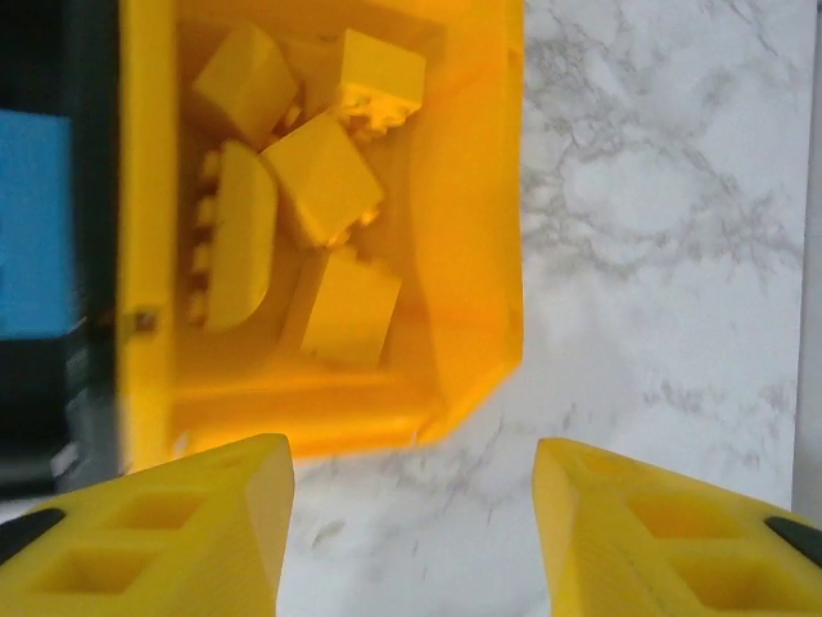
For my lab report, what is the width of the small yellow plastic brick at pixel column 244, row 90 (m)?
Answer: It's about 0.031 metres across.
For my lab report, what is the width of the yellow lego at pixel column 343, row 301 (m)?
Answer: It's about 0.039 metres across.
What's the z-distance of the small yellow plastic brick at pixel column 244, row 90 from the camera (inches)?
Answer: The depth is 6.7 inches.
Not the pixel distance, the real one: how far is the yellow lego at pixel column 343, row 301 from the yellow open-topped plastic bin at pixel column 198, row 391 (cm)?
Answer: Around 6.4 centimetres, point to point.
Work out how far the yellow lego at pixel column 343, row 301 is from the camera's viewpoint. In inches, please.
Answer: It's roughly 7.5 inches from the lens.
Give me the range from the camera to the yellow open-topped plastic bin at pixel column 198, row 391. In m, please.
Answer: The depth is 0.189 metres.
